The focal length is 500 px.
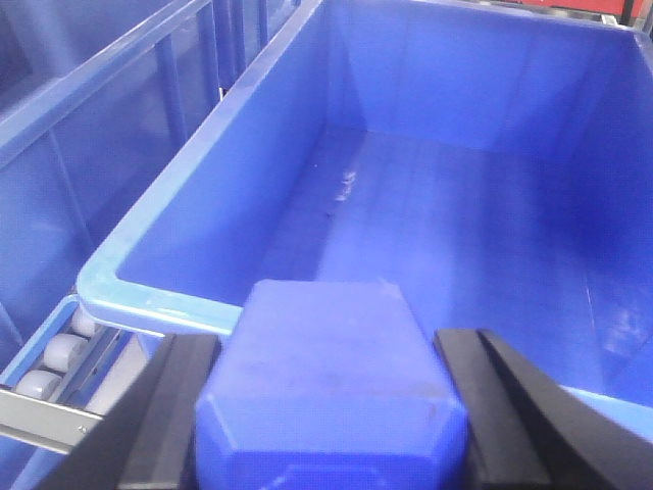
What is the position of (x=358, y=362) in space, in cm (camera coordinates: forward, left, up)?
(8.4, -0.5, -2.2)

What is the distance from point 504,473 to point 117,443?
0.179ft

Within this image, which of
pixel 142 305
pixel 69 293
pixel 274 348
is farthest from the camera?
pixel 69 293

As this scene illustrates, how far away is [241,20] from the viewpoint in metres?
0.664

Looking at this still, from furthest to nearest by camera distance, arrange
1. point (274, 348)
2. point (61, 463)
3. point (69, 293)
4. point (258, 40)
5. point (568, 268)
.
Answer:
point (258, 40) > point (568, 268) > point (69, 293) > point (274, 348) > point (61, 463)

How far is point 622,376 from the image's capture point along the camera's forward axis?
0.388m

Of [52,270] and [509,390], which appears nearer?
[509,390]

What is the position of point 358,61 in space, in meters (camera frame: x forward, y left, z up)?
(0.606, -0.035, 0.199)

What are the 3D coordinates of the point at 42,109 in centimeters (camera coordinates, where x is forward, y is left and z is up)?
(36.8, 20.7, 8.6)

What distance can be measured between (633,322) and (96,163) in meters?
0.459

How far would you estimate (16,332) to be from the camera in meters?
0.395

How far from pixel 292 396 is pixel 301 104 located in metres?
0.484

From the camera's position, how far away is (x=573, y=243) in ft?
1.716

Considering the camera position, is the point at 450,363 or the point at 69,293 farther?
the point at 69,293

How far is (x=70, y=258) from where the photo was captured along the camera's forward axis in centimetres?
44.0

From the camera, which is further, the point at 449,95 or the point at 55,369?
the point at 449,95

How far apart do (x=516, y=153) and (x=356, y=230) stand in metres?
0.247

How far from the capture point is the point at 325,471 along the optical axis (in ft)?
0.217

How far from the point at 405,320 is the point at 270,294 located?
0.102ft

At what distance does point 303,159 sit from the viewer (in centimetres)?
58.5

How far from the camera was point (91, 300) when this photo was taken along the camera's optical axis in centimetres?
24.1

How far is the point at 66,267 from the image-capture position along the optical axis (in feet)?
1.434

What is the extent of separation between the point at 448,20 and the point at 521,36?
0.260 ft
